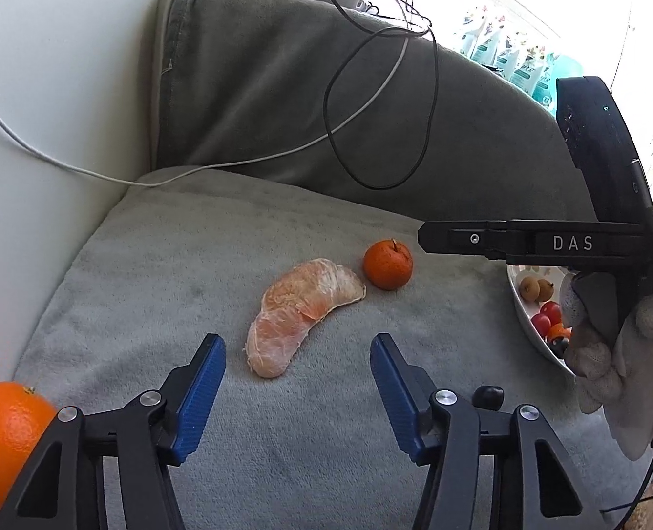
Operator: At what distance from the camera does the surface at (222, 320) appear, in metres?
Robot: 0.177 metres from the camera.
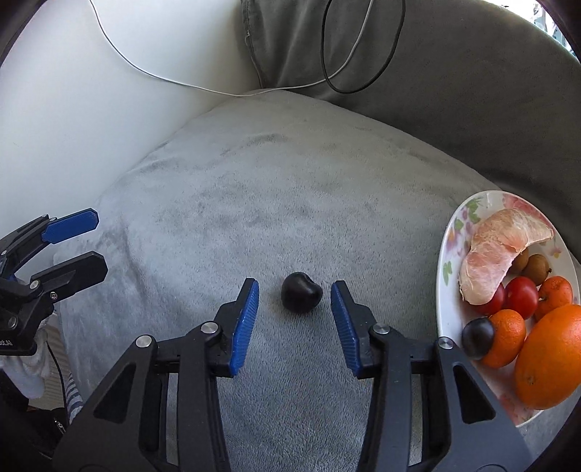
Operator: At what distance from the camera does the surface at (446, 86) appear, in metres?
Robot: 0.157 metres from the camera.
